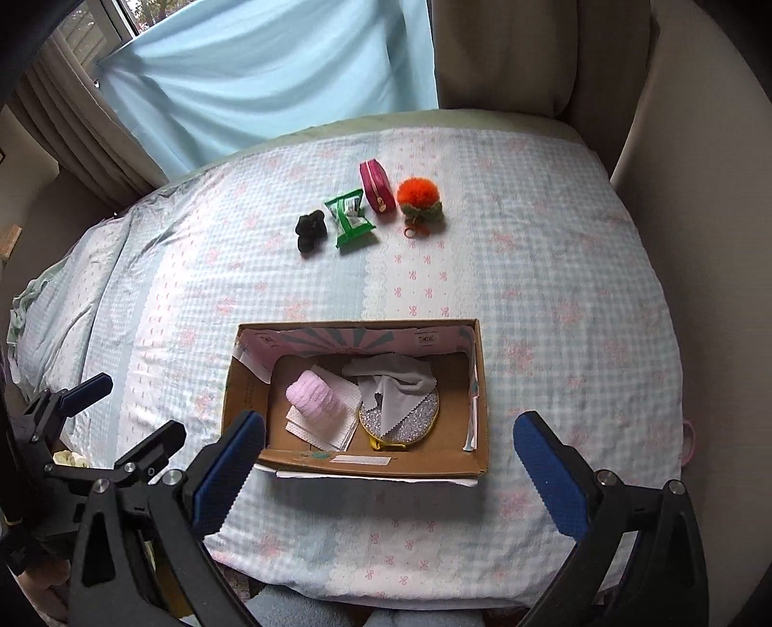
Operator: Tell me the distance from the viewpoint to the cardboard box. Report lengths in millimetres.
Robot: Close to 429 mm.
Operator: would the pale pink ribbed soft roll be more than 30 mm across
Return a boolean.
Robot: true
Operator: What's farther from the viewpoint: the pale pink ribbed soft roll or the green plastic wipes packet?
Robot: The green plastic wipes packet sits farther back.
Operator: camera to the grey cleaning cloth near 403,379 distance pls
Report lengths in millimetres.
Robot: It's roughly 376 mm from the lens.
